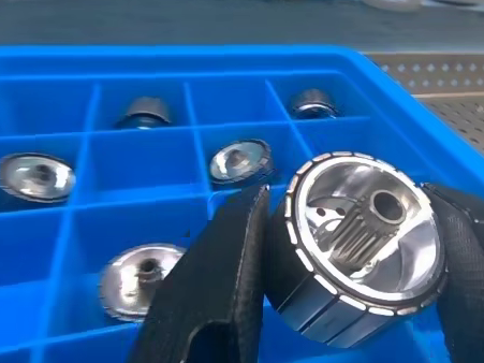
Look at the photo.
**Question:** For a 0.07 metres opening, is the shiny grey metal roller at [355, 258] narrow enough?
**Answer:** yes

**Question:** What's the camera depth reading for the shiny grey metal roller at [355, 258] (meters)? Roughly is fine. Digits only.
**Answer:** 0.08

